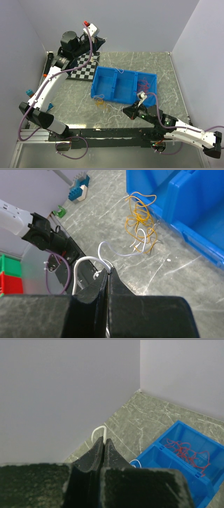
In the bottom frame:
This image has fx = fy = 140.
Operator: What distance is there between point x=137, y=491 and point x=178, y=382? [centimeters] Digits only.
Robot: 80.5
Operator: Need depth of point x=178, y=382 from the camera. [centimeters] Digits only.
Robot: 71.6
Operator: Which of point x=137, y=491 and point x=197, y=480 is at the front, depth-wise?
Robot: point x=137, y=491
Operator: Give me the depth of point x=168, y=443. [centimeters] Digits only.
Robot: 57.6
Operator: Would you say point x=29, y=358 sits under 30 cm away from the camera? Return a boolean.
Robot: false
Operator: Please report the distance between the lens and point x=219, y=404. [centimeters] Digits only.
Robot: 65.2
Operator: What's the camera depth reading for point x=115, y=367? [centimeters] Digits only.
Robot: 65.4
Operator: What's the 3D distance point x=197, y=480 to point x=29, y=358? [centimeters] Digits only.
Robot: 61.2
